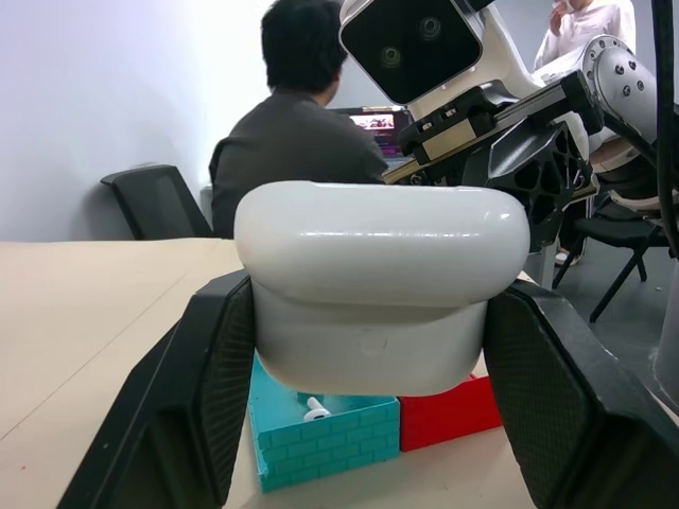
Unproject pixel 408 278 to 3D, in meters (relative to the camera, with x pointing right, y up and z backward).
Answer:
(0.012, -0.004, -0.075)

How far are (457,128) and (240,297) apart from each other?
0.382 feet

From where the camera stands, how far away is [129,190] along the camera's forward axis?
1009mm

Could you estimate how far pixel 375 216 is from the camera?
76 mm

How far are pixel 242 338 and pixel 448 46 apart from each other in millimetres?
130

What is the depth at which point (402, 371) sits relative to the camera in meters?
0.089

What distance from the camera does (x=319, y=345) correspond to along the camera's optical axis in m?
0.088

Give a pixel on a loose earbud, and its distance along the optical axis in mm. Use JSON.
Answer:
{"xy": [313, 409], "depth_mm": 276}

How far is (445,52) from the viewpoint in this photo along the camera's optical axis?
0.505 ft

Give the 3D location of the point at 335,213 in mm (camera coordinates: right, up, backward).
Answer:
(-1, 7, -76)

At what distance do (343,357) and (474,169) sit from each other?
8.2 cm

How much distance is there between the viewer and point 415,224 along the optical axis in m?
0.075

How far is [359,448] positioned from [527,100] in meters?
0.198

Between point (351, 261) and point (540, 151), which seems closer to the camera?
point (351, 261)

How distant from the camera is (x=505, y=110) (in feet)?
0.489

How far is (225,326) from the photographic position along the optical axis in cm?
7.3

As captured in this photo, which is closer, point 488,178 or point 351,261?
point 351,261

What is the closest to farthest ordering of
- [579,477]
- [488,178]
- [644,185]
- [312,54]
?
[579,477]
[488,178]
[644,185]
[312,54]
